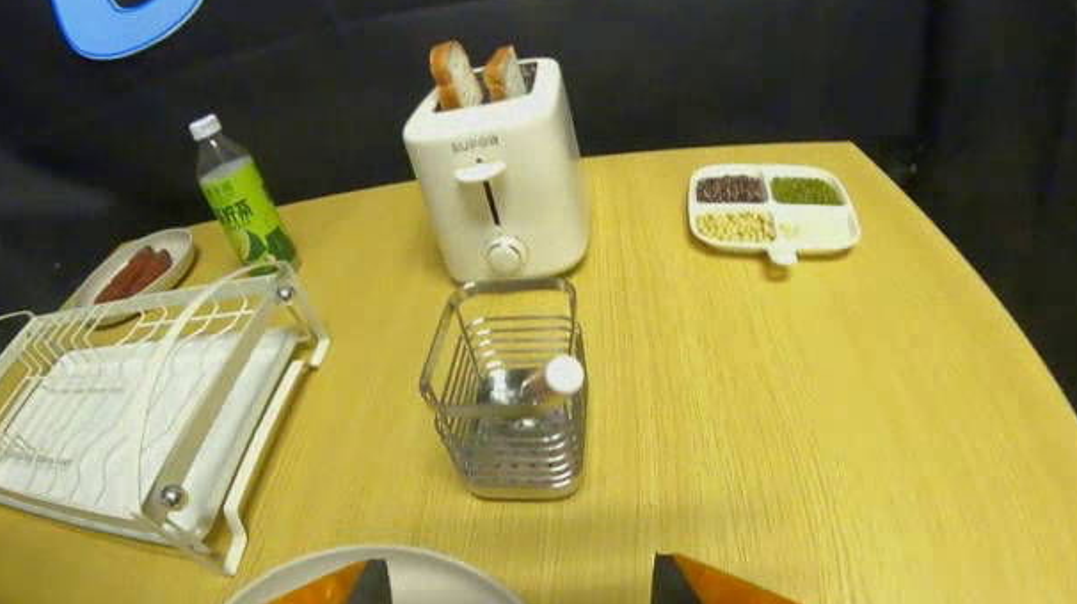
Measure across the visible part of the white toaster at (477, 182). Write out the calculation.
True span ≈ 12.4 cm
Edge pixels: (423, 196), (578, 157)
Apparent span = √((578 - 423)² + (196 - 157)²) = 160 px
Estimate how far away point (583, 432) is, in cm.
32.1
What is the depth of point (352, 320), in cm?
49.5
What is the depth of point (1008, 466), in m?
0.251
